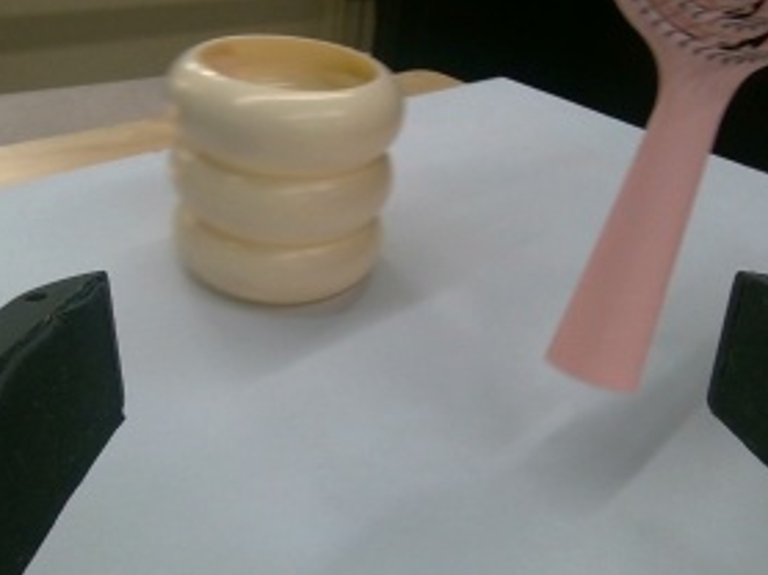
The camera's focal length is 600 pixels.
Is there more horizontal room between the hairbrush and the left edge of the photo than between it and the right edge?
Yes

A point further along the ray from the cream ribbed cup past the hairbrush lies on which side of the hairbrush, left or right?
Right

